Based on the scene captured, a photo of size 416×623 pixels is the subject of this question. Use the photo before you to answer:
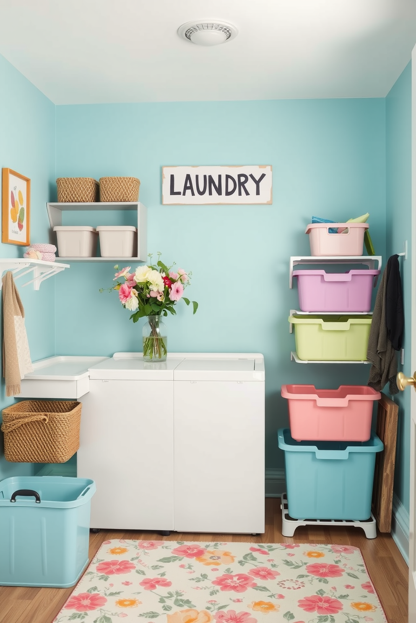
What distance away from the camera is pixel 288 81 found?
290 centimetres

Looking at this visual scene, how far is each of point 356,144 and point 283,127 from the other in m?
0.45

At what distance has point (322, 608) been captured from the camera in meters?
2.10

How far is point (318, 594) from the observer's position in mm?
2199

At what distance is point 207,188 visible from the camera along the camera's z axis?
3201 millimetres

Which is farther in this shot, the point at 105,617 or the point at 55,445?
the point at 55,445

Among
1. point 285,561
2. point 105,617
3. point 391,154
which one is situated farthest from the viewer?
point 391,154

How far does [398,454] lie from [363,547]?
1.68ft

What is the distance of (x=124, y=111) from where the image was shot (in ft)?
10.6

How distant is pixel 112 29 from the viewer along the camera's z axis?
231cm

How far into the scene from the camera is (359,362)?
9.25 feet

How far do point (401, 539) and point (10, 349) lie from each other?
6.99 ft

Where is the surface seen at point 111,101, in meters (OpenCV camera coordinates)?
(-0.59, -1.30, 3.20)

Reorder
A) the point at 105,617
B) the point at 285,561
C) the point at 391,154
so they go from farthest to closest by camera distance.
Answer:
the point at 391,154
the point at 285,561
the point at 105,617

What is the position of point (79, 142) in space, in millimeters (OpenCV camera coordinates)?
(-807, -1063, 3268)

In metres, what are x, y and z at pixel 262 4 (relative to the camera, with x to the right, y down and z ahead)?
(0.22, -1.24, 2.09)

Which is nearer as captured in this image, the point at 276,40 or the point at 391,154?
the point at 276,40

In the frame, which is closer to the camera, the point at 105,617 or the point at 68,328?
the point at 105,617

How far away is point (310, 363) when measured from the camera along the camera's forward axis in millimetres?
3225

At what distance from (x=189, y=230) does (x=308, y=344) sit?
1033 millimetres

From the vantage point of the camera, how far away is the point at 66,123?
10.7 feet

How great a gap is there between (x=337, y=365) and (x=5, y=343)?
191 centimetres

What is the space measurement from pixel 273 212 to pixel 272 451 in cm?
149
